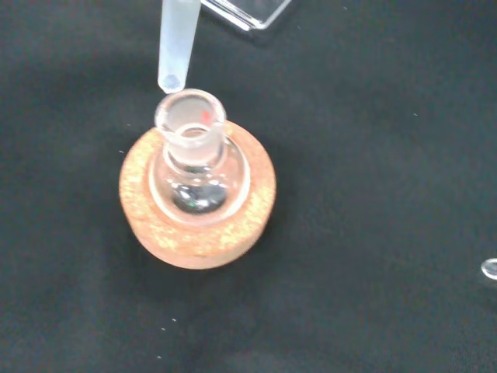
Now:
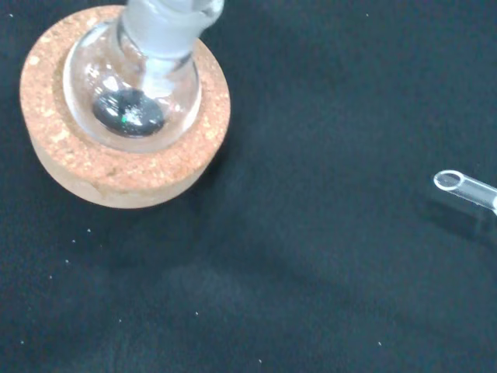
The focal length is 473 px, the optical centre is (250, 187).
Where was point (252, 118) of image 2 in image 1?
[303, 192]
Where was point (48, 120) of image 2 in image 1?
[137, 210]
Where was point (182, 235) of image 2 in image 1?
[243, 295]
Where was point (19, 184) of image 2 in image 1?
[119, 257]
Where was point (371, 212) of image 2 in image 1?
[416, 273]
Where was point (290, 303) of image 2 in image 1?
[337, 357]
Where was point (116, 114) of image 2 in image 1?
[185, 204]
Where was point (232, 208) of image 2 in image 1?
[285, 272]
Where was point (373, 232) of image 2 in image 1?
[418, 292]
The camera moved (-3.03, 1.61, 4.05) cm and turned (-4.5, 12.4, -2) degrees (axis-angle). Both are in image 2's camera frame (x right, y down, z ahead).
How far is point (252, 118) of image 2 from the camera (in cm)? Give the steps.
Same point in image 1: (303, 192)
Lens distortion: small
Without the rotation = (303, 192) rotated by (4.5, -12.4, 2) degrees = (201, 155)
Parallax in x = 201 - 252 = -51 px
Pixels from centre = 201 - 250 = -49 px
Depth = (focal length × move right - pixels from centre × move ahead) / parallax = (473 × (-3.03) - (-49) × 4.05) / (-51) = (-1433.19 - (-198.45)) / (-51) = -1234.74 / (-51) = 24.2 cm
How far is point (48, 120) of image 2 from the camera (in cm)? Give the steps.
Same point in image 1: (137, 210)
Lens distortion: small
Without the rotation = (137, 210) rotated by (4.5, -12.4, 2) degrees = (21, 167)
Parallax in y = 167 - 120 = 47 px
Pixels from centre = 167 - 187 = -20 px
Depth = (focal length × move down - pixels from centre × move ahead) / parallax = (473 × 1.61 - (-20) × 4.05) / 47 = (761.53 - (-81)) / 47 = 842.53 / 47 = 17.9 cm
